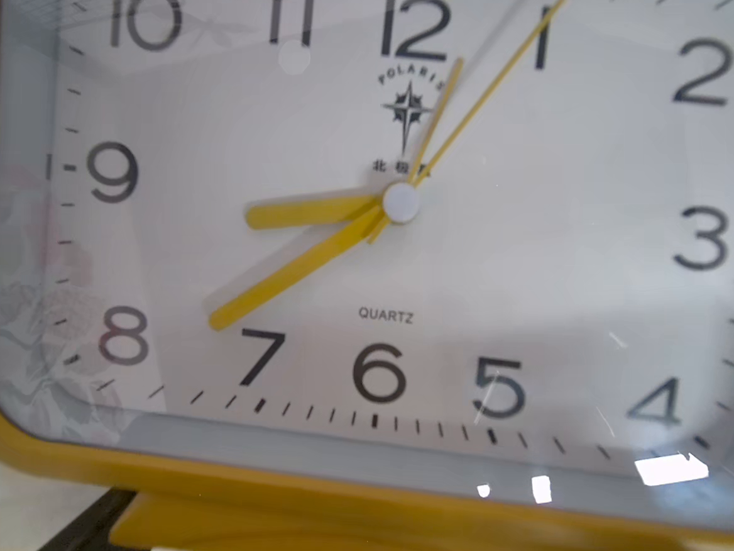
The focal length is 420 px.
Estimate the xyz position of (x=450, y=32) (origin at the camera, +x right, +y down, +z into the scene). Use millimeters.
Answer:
(15, -42, 78)

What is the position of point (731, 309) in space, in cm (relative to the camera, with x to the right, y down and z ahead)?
(6.4, 0.6, 7.8)

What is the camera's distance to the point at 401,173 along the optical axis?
0.080 metres

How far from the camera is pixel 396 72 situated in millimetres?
79

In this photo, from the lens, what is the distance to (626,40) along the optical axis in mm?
77

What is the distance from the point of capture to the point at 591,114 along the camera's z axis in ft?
0.256

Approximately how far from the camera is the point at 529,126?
0.259 ft

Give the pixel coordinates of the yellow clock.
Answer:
[398, 209]

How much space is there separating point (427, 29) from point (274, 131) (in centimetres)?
3.4

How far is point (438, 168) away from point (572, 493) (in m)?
0.057

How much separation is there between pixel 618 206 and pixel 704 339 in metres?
0.027

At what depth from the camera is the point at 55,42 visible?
0.253ft

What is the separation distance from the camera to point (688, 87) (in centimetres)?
7.7

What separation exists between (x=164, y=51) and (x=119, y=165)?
0.023 meters

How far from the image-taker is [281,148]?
0.265ft
